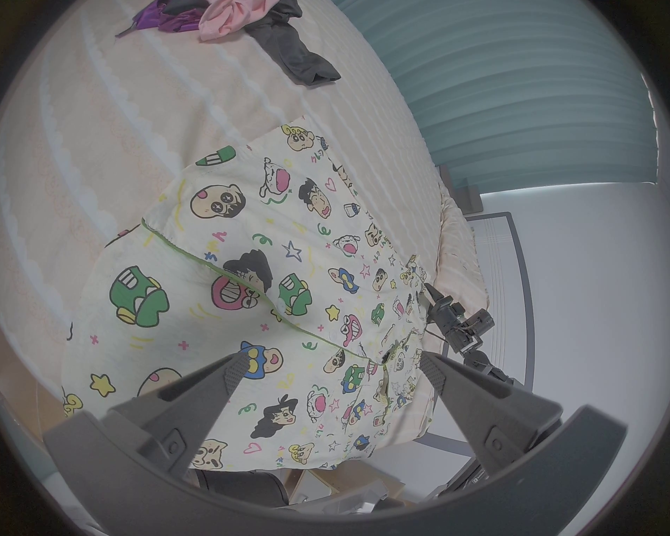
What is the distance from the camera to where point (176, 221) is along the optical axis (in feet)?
0.379

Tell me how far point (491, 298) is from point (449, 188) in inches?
38.46

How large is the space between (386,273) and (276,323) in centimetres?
24.4

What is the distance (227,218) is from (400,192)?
0.452 meters

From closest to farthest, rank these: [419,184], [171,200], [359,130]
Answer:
[171,200] → [359,130] → [419,184]

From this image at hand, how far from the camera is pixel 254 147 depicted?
168 mm

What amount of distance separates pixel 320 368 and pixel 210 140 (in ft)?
0.949

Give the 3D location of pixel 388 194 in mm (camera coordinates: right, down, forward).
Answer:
(127, -174, 404)

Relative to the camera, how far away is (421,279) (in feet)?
1.695

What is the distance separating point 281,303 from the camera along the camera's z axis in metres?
0.184

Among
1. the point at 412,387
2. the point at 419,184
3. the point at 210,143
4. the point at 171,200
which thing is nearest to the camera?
the point at 171,200

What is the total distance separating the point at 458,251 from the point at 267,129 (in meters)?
0.854

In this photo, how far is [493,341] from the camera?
661 millimetres

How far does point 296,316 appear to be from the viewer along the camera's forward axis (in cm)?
19.6

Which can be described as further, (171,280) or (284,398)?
(284,398)

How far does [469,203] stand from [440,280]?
3.448ft

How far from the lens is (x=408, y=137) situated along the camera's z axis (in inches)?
24.47

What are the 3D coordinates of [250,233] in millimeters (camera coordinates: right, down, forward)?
(-81, -33, 164)

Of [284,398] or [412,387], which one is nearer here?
[284,398]

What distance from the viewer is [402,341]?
0.397m

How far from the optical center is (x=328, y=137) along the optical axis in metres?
0.261

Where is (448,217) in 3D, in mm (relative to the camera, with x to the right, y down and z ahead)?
(583, -260, 828)

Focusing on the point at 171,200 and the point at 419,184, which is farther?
the point at 419,184
